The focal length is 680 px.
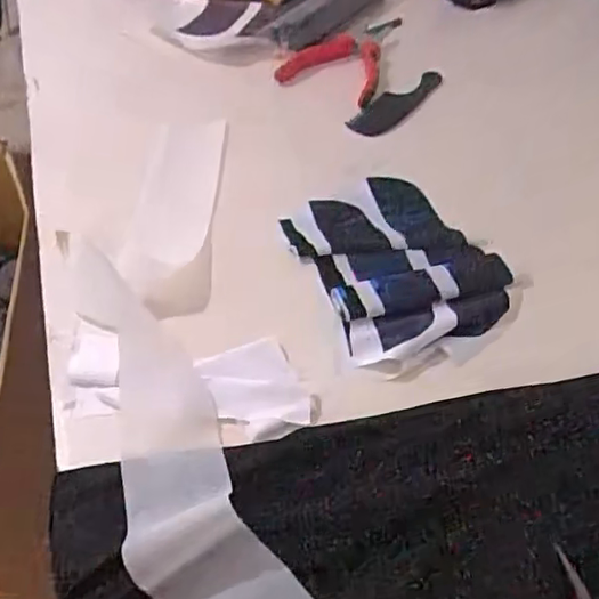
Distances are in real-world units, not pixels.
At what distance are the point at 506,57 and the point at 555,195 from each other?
35.9 centimetres

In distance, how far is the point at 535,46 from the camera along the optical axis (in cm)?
101.9

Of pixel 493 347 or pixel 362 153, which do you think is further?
pixel 362 153

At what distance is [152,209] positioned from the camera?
3.920 feet

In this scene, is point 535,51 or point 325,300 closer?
point 325,300

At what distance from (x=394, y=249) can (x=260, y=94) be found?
1.074 feet

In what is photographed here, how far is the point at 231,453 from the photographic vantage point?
442 millimetres

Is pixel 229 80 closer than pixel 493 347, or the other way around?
pixel 493 347

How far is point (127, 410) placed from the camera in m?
0.466

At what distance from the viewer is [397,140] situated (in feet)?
2.452

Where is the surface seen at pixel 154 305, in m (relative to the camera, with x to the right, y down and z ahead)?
(-0.114, 0.005, 0.533)

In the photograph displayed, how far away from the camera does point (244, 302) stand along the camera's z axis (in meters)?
0.542

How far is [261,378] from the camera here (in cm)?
48.4

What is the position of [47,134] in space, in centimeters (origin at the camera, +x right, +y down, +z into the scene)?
(-42.5, -27.9, 115.3)

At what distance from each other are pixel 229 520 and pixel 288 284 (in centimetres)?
21.5

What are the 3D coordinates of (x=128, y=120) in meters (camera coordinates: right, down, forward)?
(-0.259, -0.271, 1.037)

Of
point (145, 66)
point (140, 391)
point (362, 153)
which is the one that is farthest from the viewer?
point (145, 66)

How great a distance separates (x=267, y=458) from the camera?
435mm

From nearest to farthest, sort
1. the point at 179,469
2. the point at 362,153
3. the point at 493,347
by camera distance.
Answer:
the point at 179,469 → the point at 493,347 → the point at 362,153

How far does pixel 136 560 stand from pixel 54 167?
0.965m

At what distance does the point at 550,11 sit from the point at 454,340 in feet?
2.373

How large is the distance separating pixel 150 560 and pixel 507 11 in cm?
92.3

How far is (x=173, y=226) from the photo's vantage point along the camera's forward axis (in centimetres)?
122.4
